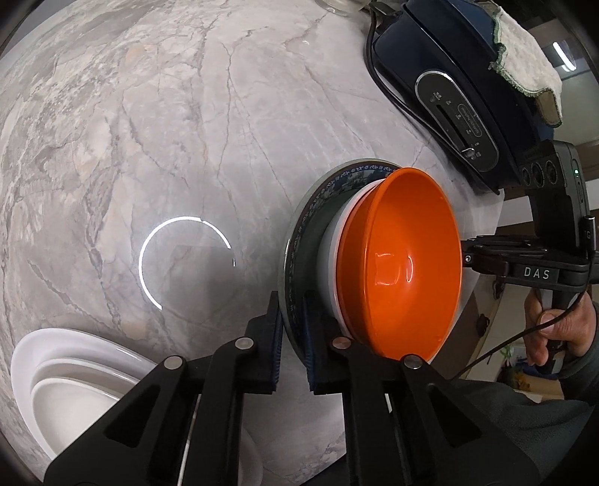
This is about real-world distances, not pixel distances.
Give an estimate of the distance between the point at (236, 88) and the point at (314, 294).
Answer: Around 16.6 cm.
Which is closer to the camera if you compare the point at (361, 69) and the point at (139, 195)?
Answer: The nearer one is the point at (139, 195).
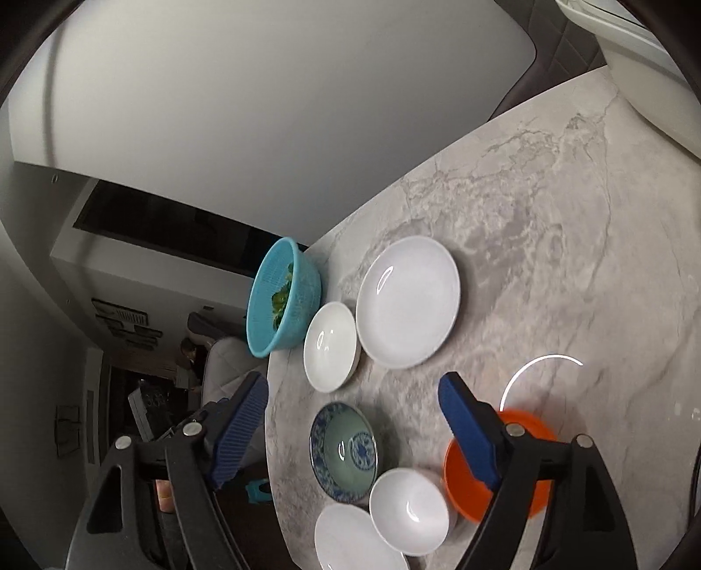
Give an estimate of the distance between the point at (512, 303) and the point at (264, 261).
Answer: Around 58.1 cm.
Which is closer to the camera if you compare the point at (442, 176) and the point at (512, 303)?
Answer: The nearer one is the point at (512, 303).
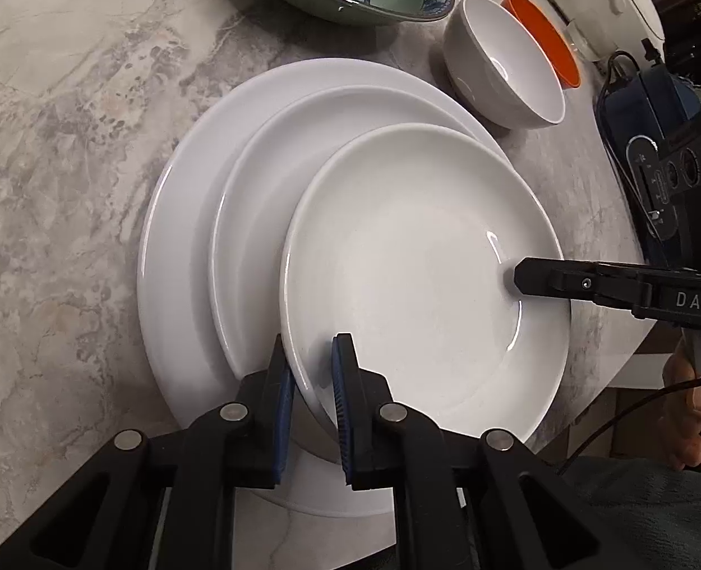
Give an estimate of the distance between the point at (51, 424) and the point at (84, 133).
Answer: Around 13.0 cm.
